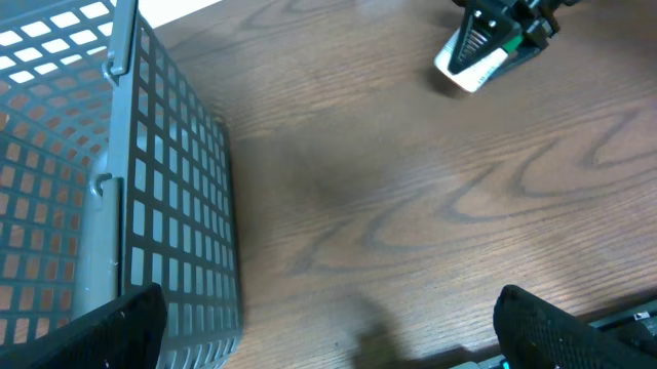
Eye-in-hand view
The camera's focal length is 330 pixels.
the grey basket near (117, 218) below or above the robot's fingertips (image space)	above
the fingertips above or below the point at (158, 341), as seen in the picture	above
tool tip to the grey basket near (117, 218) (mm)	165
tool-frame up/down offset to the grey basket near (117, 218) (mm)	34 down
